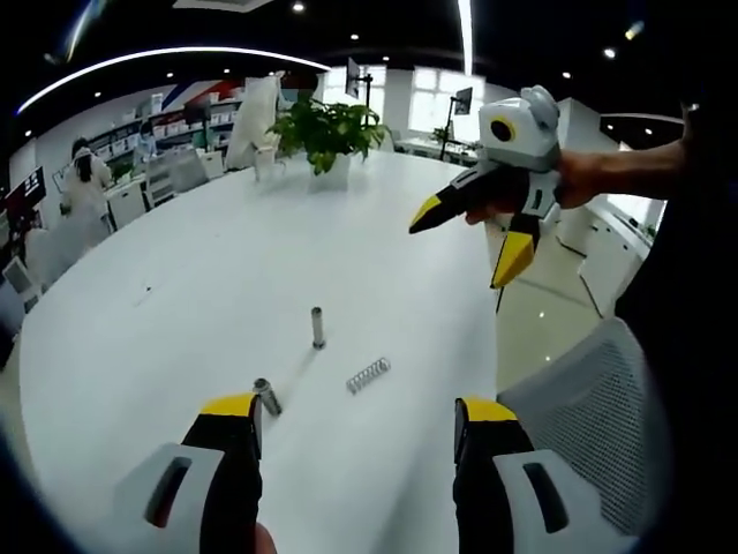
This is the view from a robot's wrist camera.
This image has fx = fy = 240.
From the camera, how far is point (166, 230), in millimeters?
531
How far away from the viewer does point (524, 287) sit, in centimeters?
177.7
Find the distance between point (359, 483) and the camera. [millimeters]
165
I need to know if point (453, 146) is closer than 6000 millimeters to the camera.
yes
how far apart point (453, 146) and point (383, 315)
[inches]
132.1
